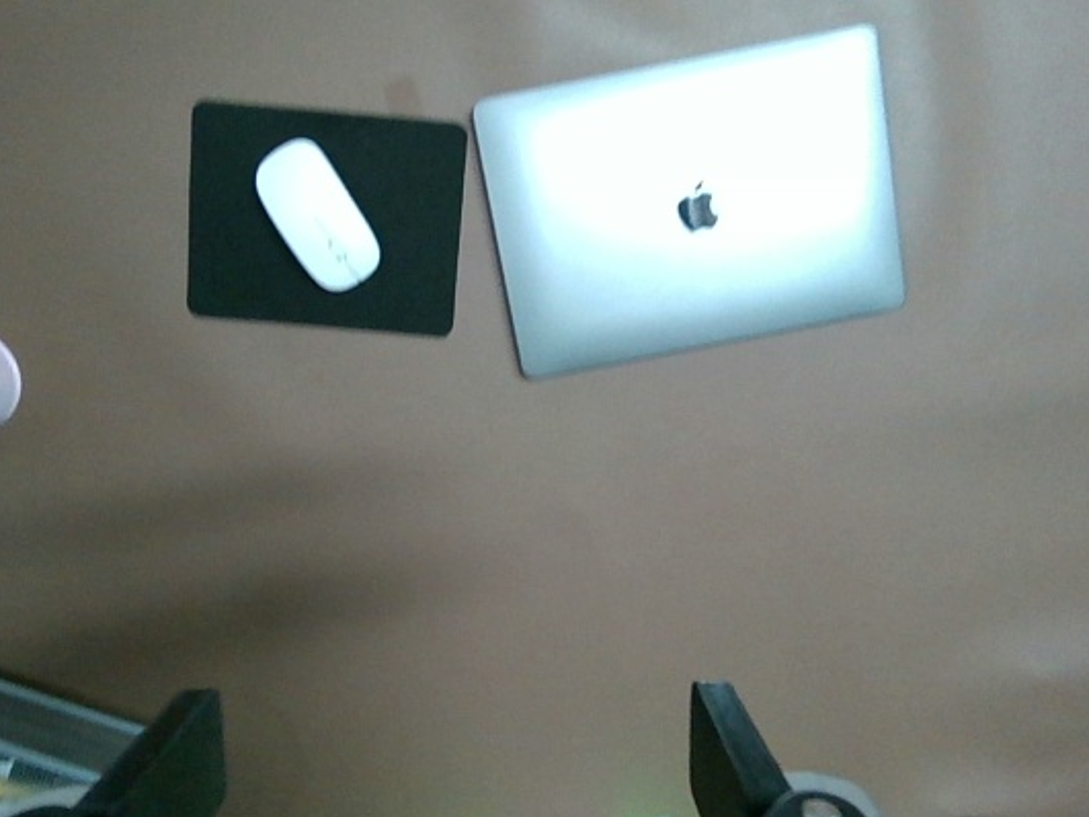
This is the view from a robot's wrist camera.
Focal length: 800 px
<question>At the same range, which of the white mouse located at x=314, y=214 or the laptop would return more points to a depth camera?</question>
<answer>the laptop</answer>
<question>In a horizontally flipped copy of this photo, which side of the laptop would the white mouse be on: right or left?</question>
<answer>right</answer>
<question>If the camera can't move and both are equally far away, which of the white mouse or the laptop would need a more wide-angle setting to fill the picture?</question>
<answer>the laptop</answer>
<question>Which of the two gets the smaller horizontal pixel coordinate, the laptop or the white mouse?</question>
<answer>the white mouse</answer>
